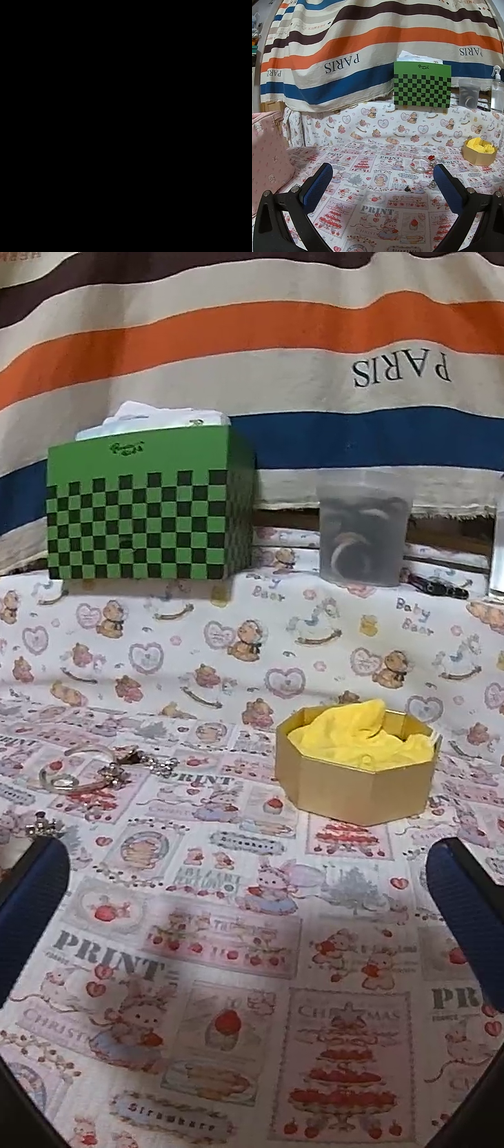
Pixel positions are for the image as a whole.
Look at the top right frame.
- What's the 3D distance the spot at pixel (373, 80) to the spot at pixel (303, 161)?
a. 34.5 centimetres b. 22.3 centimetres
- a. 34.5 centimetres
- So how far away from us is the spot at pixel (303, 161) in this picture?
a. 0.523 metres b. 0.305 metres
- b. 0.305 metres
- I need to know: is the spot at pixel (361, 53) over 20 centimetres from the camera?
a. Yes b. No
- a. Yes
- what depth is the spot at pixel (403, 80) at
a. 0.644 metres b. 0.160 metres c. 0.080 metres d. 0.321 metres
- d. 0.321 metres
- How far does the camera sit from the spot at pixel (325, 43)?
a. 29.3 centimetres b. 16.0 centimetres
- a. 29.3 centimetres
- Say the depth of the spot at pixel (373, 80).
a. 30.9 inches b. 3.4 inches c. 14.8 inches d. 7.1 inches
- c. 14.8 inches
